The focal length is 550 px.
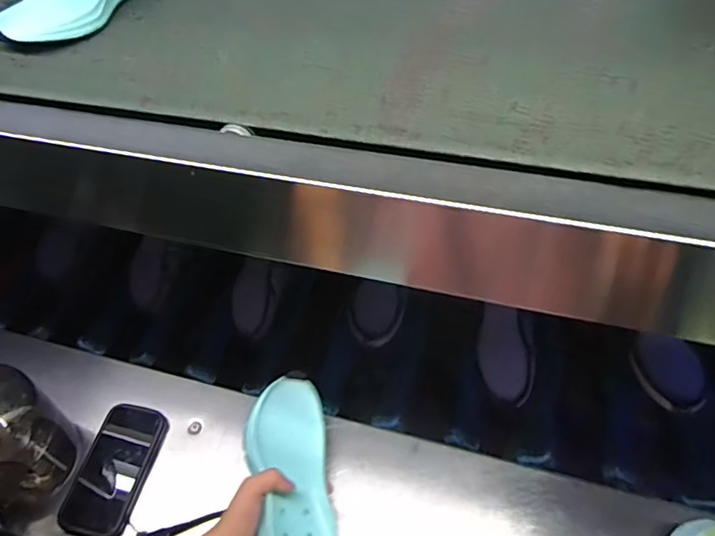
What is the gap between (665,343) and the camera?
70.3 centimetres

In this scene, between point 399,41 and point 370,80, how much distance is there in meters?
0.070

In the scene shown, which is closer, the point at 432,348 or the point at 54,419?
the point at 54,419

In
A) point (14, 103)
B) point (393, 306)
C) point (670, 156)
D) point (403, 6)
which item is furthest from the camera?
point (393, 306)

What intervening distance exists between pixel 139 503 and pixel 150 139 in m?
0.471

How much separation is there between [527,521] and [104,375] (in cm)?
58.3

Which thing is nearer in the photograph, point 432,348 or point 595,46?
point 595,46

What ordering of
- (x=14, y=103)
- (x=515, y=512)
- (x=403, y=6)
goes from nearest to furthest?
(x=14, y=103) → (x=403, y=6) → (x=515, y=512)

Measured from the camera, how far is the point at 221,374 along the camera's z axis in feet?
2.753

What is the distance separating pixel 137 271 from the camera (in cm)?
90.0

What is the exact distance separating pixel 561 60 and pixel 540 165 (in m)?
0.139

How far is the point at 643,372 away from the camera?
0.712m

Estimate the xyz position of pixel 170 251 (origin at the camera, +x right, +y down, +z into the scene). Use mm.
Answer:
(-315, -28, 900)

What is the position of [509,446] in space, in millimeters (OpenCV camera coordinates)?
(210, 248, 780)

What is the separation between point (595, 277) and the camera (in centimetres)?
68.1

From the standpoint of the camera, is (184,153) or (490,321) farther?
(490,321)

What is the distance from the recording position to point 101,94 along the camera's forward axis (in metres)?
0.466

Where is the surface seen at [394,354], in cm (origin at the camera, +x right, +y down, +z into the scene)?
(5.6, 13.5, 85.9)

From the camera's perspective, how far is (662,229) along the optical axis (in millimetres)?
344

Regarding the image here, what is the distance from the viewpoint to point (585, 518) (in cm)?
64.0

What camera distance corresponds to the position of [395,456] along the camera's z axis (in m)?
0.676

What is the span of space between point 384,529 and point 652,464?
37.3cm

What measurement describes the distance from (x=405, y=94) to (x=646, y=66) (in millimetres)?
200
